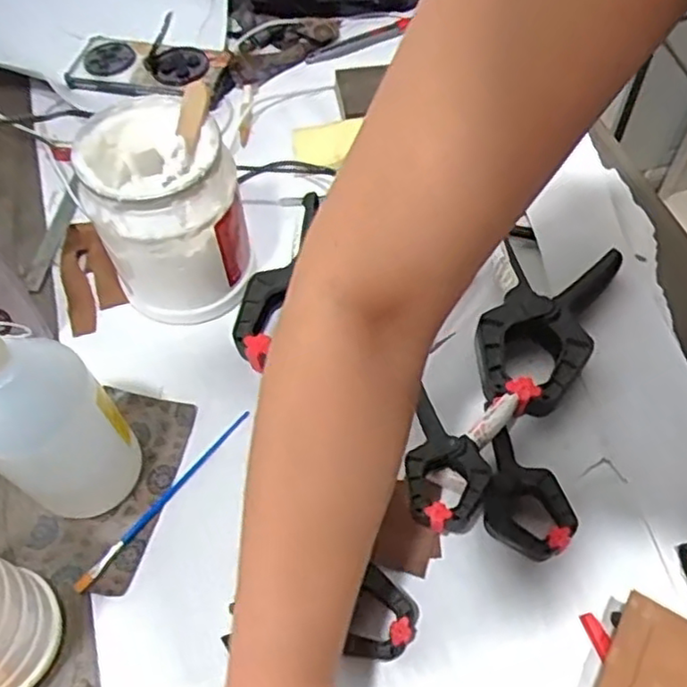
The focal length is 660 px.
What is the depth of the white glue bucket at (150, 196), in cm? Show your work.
Edges: (117, 104), (220, 316)
Actual size parallel to the image plane ≈ 19.2 cm
Size in the image = √((220 - 117)² + (316 - 104)²) = 236 px
Depth = focal length · actual size / size in the image = 660 · 19.2 / 236 = 53.7 cm
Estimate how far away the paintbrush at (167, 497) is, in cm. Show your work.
Edges: (249, 413), (77, 591)
Actual size parallel to the image plane ≈ 18.1 cm
Size in the image = √((249 - 77)² + (591 - 413)²) = 248 px
Depth = focal length · actual size / size in the image = 660 · 18.1 / 248 = 48.2 cm
